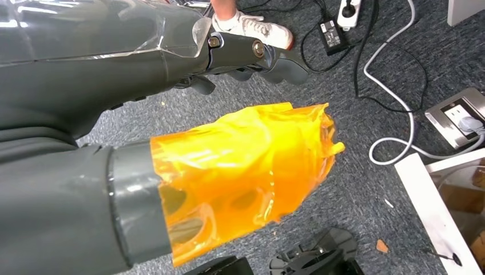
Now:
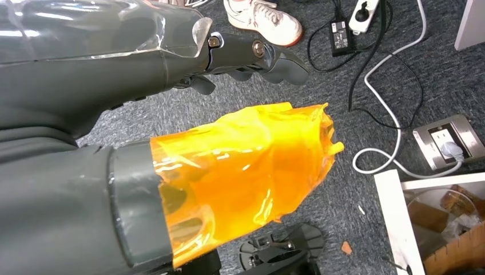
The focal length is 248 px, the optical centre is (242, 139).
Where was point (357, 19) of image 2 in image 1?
[344, 15]
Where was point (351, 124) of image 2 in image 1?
[359, 117]
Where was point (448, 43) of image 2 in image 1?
[440, 21]
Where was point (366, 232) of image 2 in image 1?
[399, 226]
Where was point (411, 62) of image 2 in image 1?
[407, 46]
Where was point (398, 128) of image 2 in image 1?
[409, 112]
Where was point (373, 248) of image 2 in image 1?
[410, 242]
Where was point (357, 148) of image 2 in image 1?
[371, 140]
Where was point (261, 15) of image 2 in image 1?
[250, 30]
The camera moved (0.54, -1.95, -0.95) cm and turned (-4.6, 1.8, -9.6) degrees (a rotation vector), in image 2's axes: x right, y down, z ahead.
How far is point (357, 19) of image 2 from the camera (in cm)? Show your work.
Same point in image 1: (344, 15)
Lens distortion: small
Without the rotation = (344, 15) rotated by (4.6, -1.8, 9.6) degrees = (360, 10)
Disparity in y = 10 − 19 = -9 px, too small to triangulate
Estimated depth ≈ 71.8 cm
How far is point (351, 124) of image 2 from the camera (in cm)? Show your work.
Same point in image 1: (359, 117)
Lens distortion: small
Without the rotation = (359, 117) rotated by (4.6, -1.8, 9.6) degrees = (354, 116)
Disparity in y = 116 − 124 = -8 px, too small to triangulate
Estimated depth ≈ 69.2 cm
